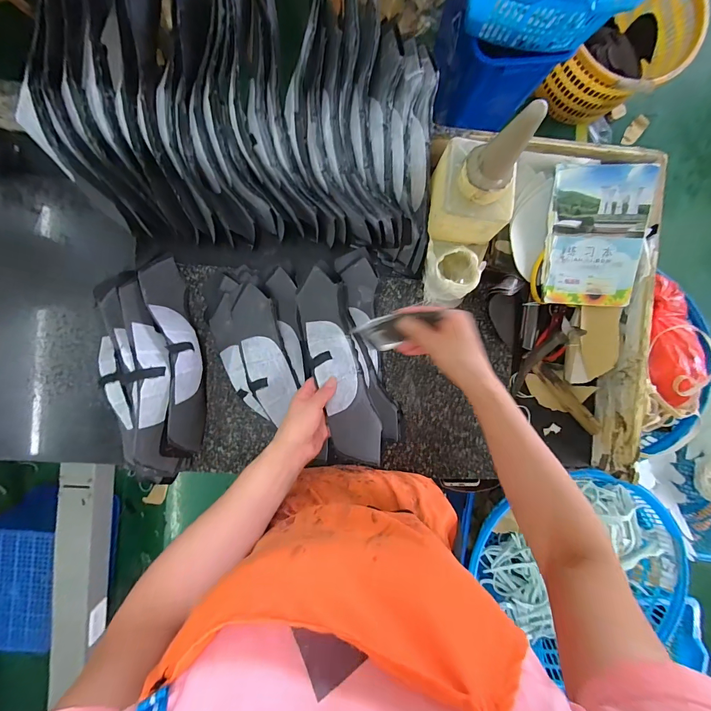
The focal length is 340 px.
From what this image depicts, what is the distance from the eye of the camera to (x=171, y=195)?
0.489 m

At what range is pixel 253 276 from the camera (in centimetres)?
54.8

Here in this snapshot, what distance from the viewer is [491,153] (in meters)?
0.411

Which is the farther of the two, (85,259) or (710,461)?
(710,461)

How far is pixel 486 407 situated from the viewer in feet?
1.282

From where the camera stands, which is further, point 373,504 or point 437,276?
point 437,276

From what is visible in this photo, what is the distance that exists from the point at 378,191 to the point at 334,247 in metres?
0.119

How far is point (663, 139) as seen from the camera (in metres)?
1.275

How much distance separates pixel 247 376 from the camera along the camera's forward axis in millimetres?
511

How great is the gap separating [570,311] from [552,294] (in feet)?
0.254

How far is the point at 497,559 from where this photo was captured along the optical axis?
2.763 feet

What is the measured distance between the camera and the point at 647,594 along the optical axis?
0.816 meters

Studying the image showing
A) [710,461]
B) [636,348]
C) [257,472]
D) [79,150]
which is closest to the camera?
[257,472]

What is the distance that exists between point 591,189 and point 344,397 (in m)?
0.492

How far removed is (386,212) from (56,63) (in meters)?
0.439

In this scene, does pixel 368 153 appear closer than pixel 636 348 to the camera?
Yes

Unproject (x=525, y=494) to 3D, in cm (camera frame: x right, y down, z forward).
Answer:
(18.8, 15.4, 37.4)

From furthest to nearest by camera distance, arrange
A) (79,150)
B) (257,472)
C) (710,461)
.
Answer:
1. (710,461)
2. (79,150)
3. (257,472)

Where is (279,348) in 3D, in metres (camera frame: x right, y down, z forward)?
(-0.118, -0.010, 0.521)

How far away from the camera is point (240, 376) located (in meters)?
0.522

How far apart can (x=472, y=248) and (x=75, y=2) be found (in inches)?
22.87

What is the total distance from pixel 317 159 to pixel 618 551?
1.044m

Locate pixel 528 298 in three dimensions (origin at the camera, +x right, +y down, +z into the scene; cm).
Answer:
(29.3, -9.7, 57.3)
